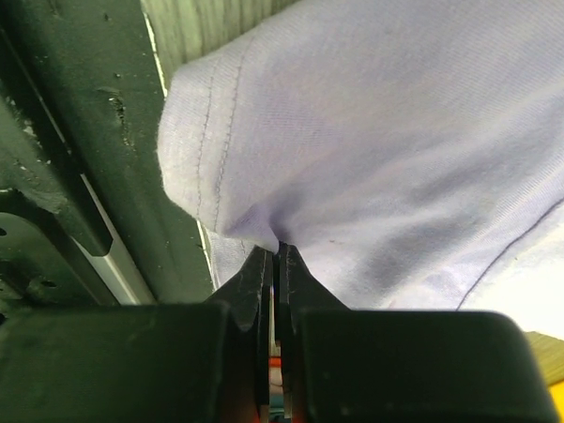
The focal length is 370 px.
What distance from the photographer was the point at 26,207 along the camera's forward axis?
0.13 m

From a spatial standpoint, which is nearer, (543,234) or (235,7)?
(235,7)

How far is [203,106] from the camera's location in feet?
0.31

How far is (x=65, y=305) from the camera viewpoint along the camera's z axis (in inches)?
7.13

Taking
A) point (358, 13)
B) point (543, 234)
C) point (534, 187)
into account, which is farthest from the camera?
point (543, 234)

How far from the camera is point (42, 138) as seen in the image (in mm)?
114

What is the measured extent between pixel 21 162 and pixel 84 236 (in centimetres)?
4.3

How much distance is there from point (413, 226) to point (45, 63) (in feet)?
0.46

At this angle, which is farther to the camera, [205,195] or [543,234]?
[543,234]

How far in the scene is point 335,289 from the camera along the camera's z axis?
182 millimetres

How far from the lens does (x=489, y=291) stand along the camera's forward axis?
18.2cm

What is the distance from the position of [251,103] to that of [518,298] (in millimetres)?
178

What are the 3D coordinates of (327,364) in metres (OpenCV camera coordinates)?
(0.004, 0.013, 0.031)

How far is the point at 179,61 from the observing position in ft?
0.30

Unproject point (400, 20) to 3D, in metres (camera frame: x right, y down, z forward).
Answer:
(0.026, -0.042, 0.079)

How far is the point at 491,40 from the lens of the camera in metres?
0.08

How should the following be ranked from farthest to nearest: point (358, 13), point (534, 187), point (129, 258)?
point (129, 258) > point (534, 187) > point (358, 13)

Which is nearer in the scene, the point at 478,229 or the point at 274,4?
the point at 274,4

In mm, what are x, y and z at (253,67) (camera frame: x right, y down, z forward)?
(-7, -34, 86)

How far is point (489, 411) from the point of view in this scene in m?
0.03

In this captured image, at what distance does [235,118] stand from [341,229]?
0.236 ft

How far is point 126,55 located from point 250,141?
47mm

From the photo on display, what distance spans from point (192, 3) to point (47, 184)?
8.4cm
